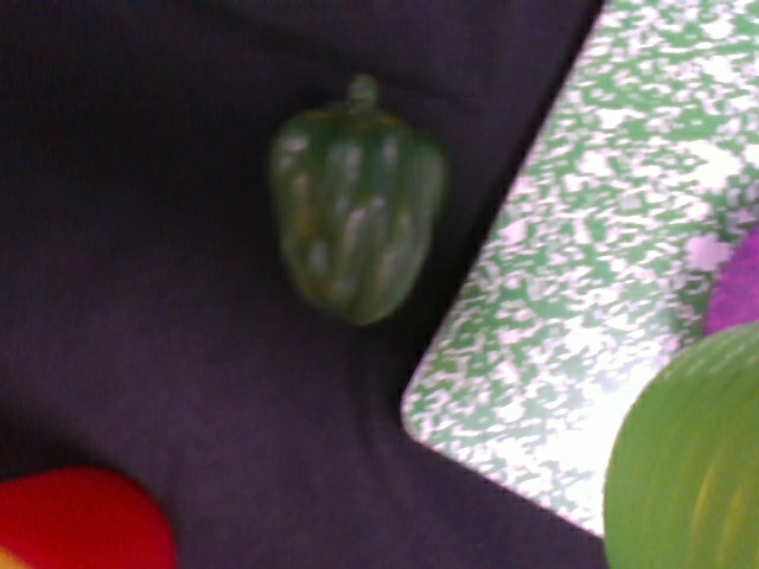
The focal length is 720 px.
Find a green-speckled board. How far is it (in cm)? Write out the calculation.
Location: (631, 204)
Endpoints: (514, 186), (712, 285)
Span in pixels = √((712 - 514)² + (285 - 186)²) = 221 px
Real span ≈ 6.5 cm
Depth = focal length · real span / span in pixels = 720 · 6.5 / 221 = 21.2 cm
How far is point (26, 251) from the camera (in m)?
0.227
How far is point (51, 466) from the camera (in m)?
0.227
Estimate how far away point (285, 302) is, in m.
0.224
